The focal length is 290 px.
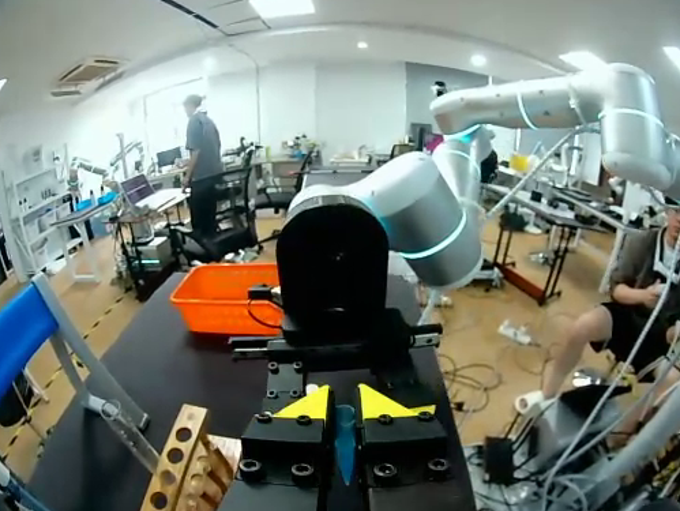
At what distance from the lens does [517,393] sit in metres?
1.173

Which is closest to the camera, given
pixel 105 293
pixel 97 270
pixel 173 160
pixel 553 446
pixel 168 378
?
pixel 168 378

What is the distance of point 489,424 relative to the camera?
1031mm

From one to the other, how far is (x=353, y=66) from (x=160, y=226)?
159.12 inches

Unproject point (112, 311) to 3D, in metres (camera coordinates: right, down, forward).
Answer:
(-1.895, 0.415, 1.827)

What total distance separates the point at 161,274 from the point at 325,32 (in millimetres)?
3443

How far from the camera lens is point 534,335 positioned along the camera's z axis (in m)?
1.562

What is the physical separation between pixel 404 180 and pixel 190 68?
16.956 ft

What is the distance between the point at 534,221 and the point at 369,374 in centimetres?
440.8

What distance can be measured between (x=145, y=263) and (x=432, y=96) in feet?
16.823

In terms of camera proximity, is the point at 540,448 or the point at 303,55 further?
the point at 303,55

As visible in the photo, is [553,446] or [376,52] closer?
[553,446]

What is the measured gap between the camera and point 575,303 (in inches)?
73.95

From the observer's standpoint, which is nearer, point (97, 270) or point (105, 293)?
point (105, 293)

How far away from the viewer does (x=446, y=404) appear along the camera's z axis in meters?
0.386

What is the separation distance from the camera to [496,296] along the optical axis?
202.1 cm

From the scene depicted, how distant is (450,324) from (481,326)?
0.221m

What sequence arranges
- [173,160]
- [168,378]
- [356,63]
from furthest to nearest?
[173,160], [356,63], [168,378]

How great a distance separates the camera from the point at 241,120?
4.665m

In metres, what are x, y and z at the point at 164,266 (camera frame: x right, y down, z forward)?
(-1.627, 0.070, 2.332)

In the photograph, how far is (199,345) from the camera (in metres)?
0.505

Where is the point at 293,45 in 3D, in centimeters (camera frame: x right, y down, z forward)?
(-67.6, -310.2, 339.3)

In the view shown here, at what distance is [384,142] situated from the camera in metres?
4.892
